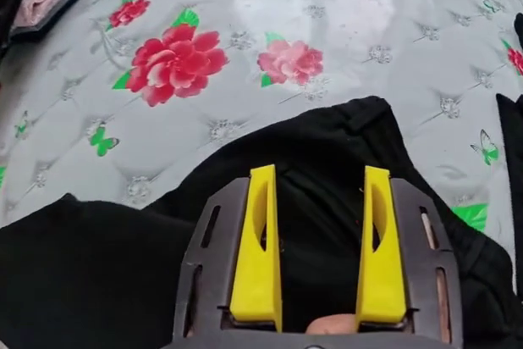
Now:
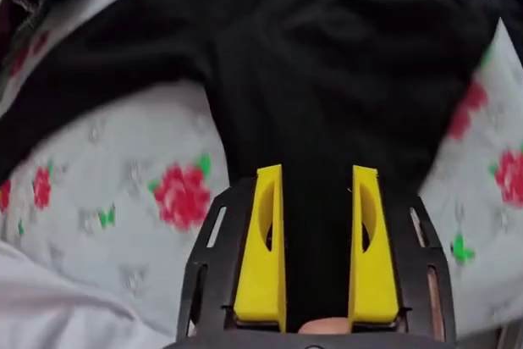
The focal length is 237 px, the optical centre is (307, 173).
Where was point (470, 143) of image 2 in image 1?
hidden
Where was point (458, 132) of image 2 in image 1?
hidden
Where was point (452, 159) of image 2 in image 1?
out of view
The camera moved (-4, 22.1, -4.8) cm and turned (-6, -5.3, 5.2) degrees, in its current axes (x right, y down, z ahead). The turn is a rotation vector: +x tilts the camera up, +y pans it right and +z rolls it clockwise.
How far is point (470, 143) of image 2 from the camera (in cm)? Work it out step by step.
In image 1: hidden, so can't triangulate
Depth by eye ≈ 27.0 cm
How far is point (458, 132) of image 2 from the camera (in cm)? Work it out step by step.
In image 1: hidden, so can't triangulate
Depth by eye ≈ 27.2 cm
